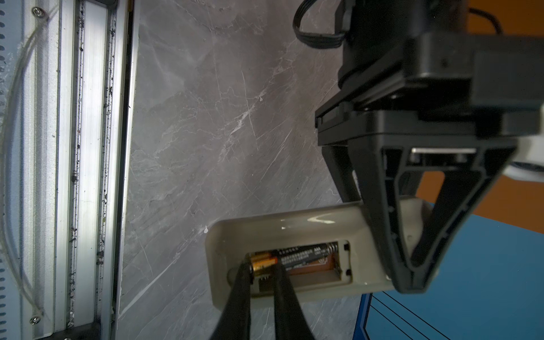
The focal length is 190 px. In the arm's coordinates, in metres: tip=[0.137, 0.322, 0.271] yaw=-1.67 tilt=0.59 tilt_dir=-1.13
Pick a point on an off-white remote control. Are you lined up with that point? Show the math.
Off-white remote control: at (282, 226)
Where the gripper would land: (257, 266)
Offset right in the picture ~ 0.015 m
Offset up in the picture ~ 0.017 m
Picture right, in the arm's axes = (cos(yaw), sin(yaw)) = (cos(-1.67), sin(-1.67)) = (-0.099, -0.995)
Picture up, in the arm's axes = (-sin(yaw), cos(yaw)) = (0.995, -0.099)
Move = offset right * picture right + offset up * picture up = 0.015 * (-0.099, -0.995) + 0.017 * (0.995, -0.099) = (0.015, -0.017) m
Target = tip + move = (0.137, 0.322) + (0.015, -0.017) = (0.152, 0.305) m
Length of the move = sqrt(0.015**2 + (-0.017)**2) = 0.023 m
Lined up (within 0.02 m)? 0.023 >= 0.02, so no
